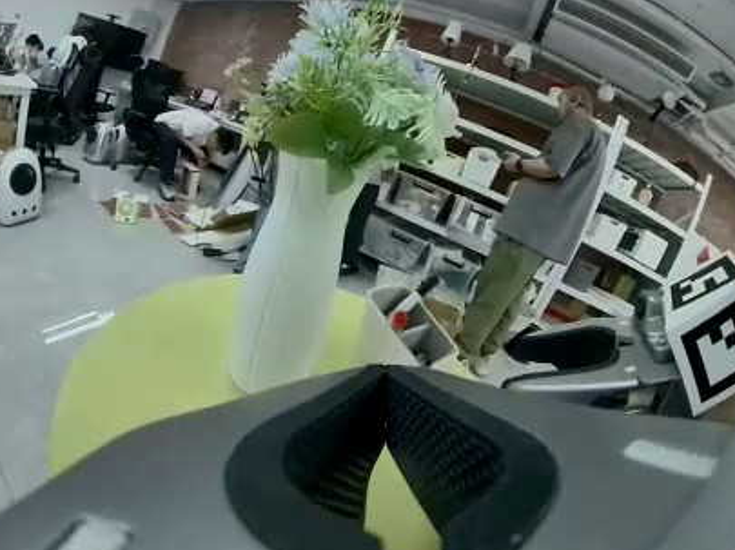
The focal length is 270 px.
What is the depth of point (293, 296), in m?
0.22
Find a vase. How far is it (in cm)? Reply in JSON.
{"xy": [294, 260], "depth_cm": 20.9}
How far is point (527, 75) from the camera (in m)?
2.21
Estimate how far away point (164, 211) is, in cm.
176.7
